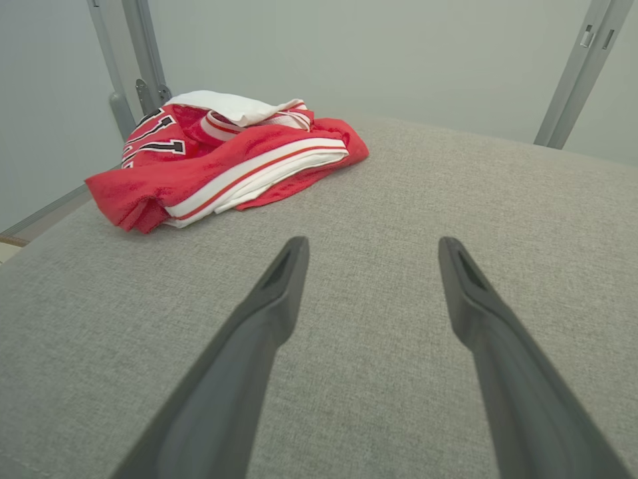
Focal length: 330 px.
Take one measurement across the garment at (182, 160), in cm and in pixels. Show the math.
True size ≈ 22.3 cm
Edges: (88, 186), (335, 119)
Size in pixels = sqrt((335 - 88)^2 + (186 - 119)^2) = 256 px
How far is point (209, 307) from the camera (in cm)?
19.9
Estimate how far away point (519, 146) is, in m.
0.42
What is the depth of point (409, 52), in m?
0.69
